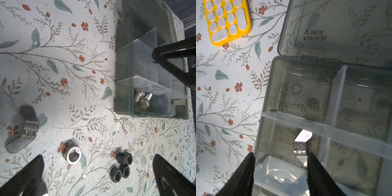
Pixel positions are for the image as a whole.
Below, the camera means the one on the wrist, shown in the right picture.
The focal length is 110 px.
1. Is the camera more than 200mm away from the shiny silver winged nut at (301, 144)? (yes/no)
no
2. How far is the point at (308, 32) from me, looking through this camera (millimetres)? Roughly is fine.
150mm, roughly.
3. What depth does the camera see the point at (269, 29) at (millimetres)? Roughly is fine.
Somewhere near 180mm.
4. Which is further off, the point at (212, 181) or the point at (306, 133)?
The point at (212, 181) is further.
5. What depth does the camera see the point at (337, 52) at (millimetres)? Roughly is fine.
Estimated at 162mm.
